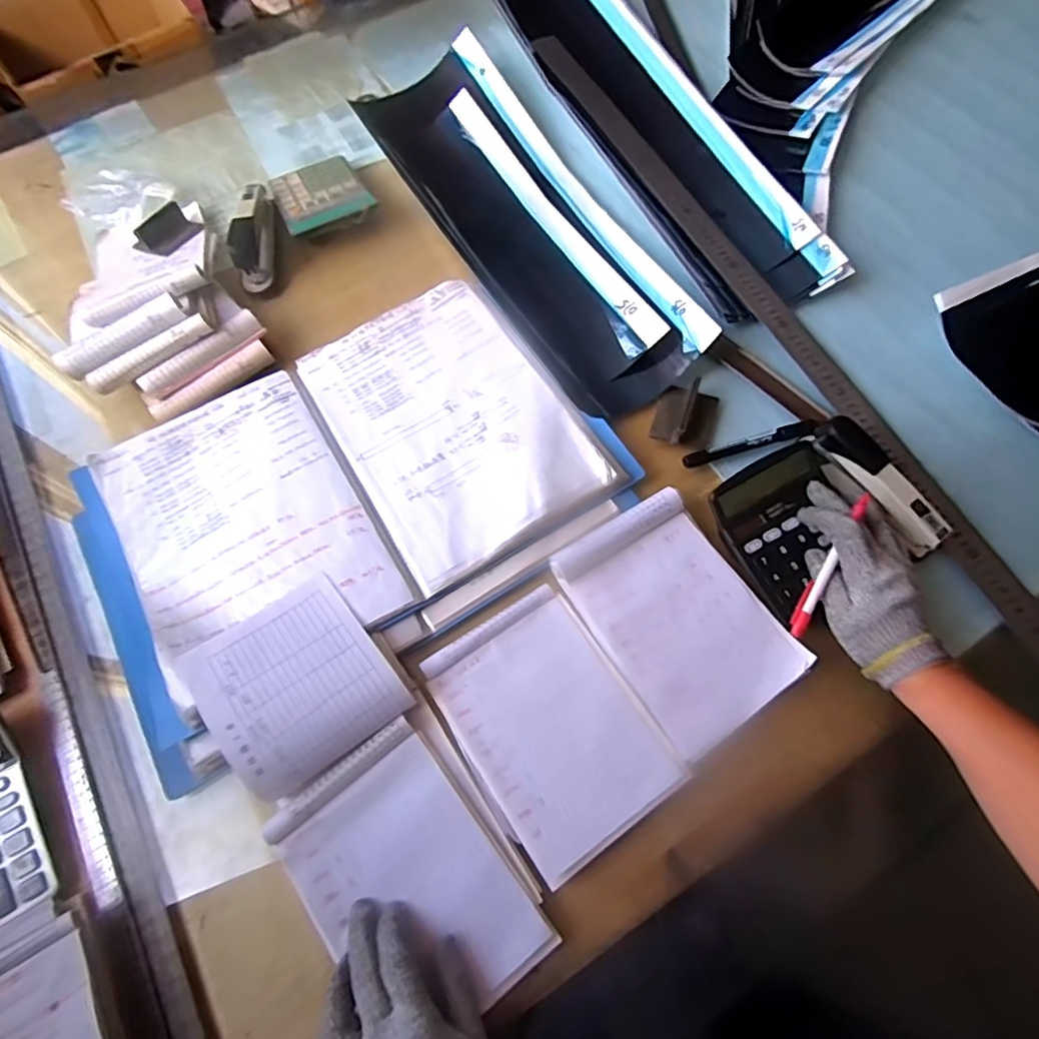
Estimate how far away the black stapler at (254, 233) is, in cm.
67.7
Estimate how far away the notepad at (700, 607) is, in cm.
50.3
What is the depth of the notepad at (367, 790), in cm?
44.1
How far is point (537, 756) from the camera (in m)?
0.470
